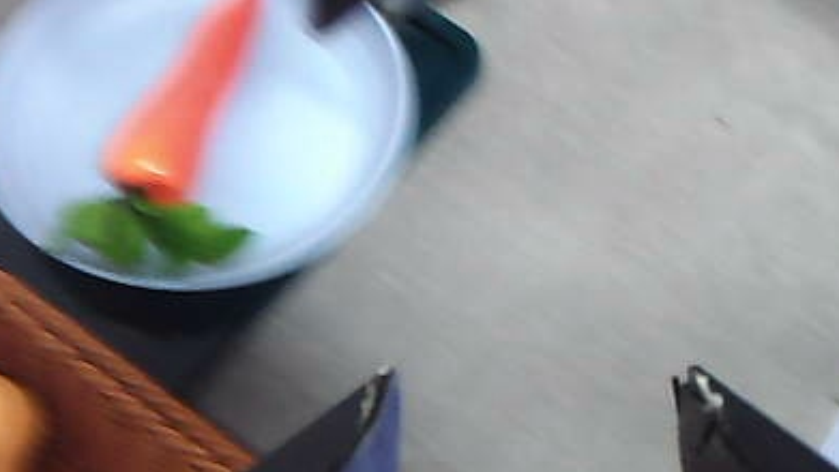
Query: Determine the axial distance between the fingertips and the plate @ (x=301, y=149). I need it in centimetres.
Result: 36.1 cm.
Query: Side of the plate with respect to the end effector: left or right?
Result: Left.
Query: How far are the pincers' tips from the carrot? I need it in centimetres.
Result: 40.3 cm.
